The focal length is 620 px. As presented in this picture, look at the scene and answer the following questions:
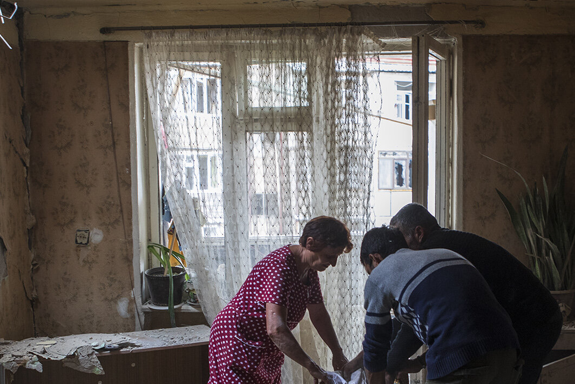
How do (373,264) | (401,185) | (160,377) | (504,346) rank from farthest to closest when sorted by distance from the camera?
(401,185) → (160,377) → (373,264) → (504,346)

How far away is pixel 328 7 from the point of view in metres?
4.13

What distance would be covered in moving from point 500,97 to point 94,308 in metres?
3.07

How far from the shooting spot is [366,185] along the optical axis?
3996 millimetres

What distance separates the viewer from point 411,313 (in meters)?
2.26

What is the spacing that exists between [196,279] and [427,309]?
215cm

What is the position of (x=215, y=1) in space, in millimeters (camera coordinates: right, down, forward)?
(-442, -1187, 4091)

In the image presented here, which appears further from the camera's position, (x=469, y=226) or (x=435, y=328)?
(x=469, y=226)

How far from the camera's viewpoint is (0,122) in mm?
3879

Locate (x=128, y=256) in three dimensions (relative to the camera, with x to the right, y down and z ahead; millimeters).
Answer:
(-1060, 440, 4209)

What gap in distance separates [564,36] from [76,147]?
3.30 m

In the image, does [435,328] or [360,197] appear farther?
[360,197]

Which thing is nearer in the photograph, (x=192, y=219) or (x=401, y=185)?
(x=192, y=219)

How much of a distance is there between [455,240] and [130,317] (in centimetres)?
246

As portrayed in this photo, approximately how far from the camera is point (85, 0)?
4093 millimetres

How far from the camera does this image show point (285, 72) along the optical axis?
13.2ft

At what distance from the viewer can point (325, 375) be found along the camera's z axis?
273 cm

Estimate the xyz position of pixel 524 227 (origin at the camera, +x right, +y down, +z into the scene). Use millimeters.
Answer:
(1531, 229, 3873)

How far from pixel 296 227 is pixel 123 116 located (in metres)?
1.37

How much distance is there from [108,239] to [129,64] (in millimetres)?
1162

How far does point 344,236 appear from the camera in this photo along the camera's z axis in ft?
8.97

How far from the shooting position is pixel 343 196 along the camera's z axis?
400 cm

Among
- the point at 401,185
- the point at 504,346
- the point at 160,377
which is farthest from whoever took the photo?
the point at 401,185
